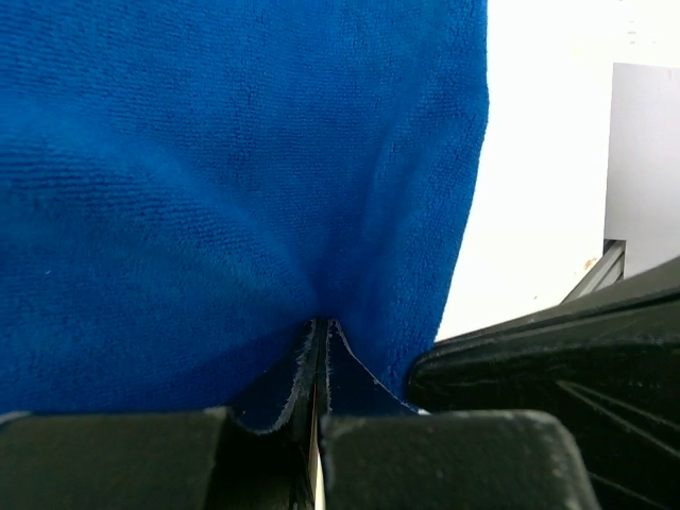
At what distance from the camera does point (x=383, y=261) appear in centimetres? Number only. 13.1
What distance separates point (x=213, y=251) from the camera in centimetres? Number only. 11.0
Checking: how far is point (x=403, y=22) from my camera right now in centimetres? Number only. 14.2
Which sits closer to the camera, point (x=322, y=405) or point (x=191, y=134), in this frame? point (x=322, y=405)
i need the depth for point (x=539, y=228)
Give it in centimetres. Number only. 32.7
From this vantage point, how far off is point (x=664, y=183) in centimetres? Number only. 47.4
